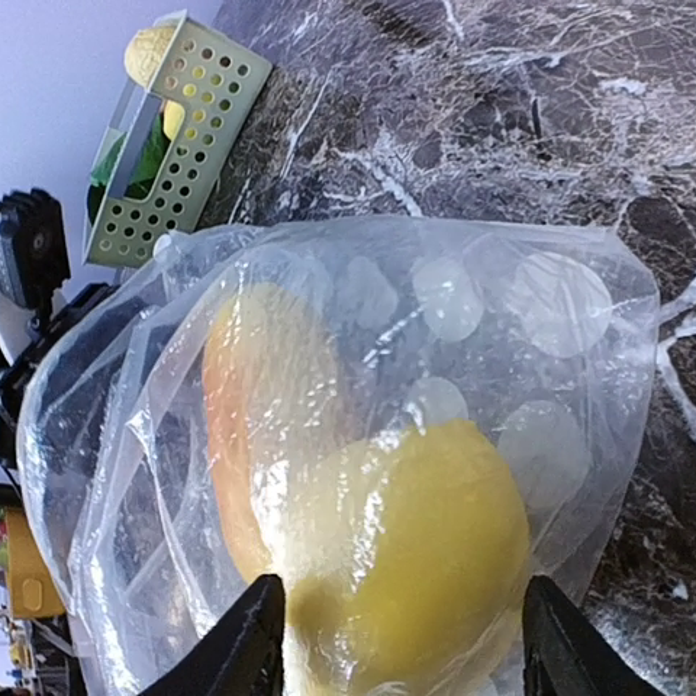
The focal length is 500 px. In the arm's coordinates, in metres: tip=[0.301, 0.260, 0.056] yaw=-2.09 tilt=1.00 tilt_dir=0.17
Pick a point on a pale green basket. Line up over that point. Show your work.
Pale green basket: pixel (208, 73)
Spot straight below the gripper: (405, 600)
Offset right in the image ≈ -0.193 m
Offset up in the image ≈ 0.295 m
Image right, in the arm's axes = (cos(yaw), sin(yaw)) = (cos(-2.09), sin(-2.09)) = (-0.496, -0.868)
Image up, in the arm's axes = (-sin(yaw), cos(yaw)) = (0.868, -0.496)
Move = offset right × image right + offset up × image up = -0.193 × (-0.496, -0.868) + 0.295 × (0.868, -0.496) = (0.352, 0.021) m
New position = tip + move = (0.301, 0.260) + (0.352, 0.021) = (0.653, 0.281) m
Distance to move = √(0.352² + 0.021²) = 0.353 m
Lined up already (within 0.02 m)? 0.353 ≥ 0.02, so no
